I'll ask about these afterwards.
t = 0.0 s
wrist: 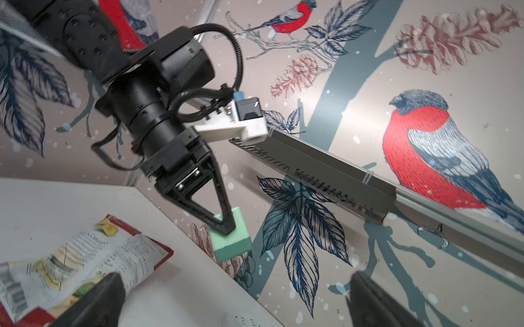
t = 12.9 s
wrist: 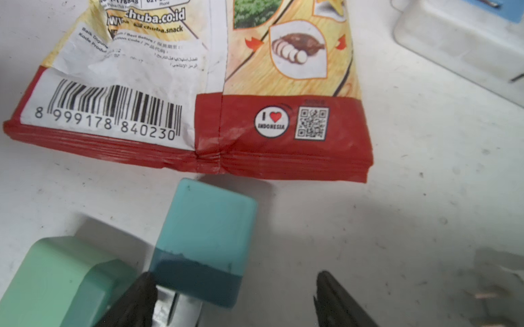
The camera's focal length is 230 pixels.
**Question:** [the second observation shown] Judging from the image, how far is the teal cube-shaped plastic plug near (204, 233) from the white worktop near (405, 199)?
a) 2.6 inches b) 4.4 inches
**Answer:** b

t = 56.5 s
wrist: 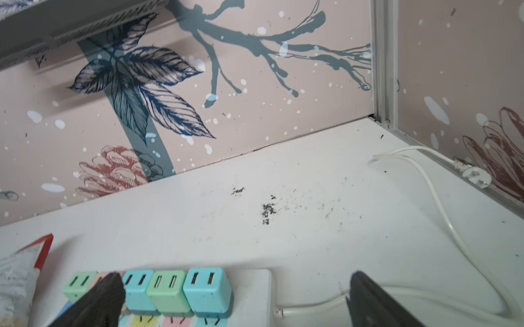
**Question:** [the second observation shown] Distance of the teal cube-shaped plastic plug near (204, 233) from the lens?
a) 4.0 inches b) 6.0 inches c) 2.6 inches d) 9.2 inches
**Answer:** a

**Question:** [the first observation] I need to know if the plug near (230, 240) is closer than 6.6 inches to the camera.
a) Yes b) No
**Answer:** b

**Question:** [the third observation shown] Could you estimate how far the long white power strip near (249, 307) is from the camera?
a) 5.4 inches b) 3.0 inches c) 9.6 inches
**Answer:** c

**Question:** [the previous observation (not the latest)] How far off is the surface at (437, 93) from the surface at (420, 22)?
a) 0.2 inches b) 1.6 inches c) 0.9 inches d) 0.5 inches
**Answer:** b

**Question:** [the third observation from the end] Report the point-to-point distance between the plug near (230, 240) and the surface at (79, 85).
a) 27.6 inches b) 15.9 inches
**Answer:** a

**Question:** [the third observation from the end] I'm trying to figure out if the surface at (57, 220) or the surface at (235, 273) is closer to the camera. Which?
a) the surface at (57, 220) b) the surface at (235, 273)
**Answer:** a

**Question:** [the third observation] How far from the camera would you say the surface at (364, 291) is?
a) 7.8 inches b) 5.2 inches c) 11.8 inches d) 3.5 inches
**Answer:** d

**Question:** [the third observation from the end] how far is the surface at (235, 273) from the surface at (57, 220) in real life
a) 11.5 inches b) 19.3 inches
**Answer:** b

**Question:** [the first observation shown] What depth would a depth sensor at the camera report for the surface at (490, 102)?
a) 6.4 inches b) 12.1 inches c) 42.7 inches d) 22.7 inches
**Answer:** d

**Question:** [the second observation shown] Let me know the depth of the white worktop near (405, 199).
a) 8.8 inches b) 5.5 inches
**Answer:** b

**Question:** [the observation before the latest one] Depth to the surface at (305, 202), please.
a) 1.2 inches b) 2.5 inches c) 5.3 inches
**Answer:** c

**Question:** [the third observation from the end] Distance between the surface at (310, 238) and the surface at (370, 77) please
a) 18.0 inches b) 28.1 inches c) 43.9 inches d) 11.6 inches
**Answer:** a

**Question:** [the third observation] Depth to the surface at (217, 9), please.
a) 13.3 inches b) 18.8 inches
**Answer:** b

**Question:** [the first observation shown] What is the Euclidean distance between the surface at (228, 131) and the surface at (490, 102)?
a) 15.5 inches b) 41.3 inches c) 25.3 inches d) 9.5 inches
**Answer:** c

